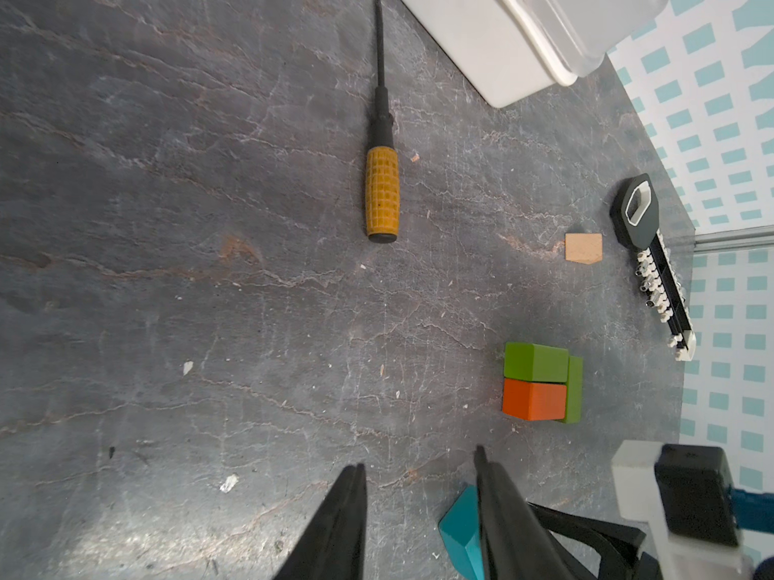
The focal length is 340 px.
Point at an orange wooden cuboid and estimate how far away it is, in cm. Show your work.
Location: (534, 401)
Edge pixels: (532, 420), (536, 383)
Apparent size = sqrt((536 - 532)**2 + (420 - 383)**2) = 37 px
True size ~ 3.0 cm
Distance from the camera = focal length * true size / apparent size = 340 * 3.0 / 37 = 27.6 cm
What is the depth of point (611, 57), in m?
0.510
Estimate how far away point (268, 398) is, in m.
0.185
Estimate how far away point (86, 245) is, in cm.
14.2
